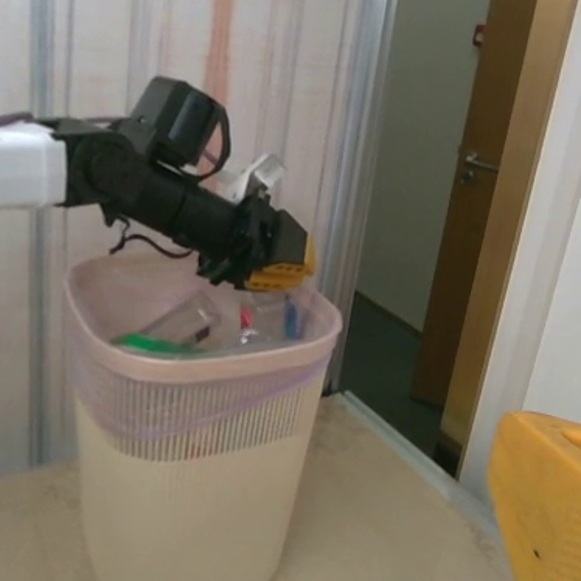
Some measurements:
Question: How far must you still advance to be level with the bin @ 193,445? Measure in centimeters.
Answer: 30.3 centimeters

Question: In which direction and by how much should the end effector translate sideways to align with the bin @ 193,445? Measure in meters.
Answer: left by 0.037 meters

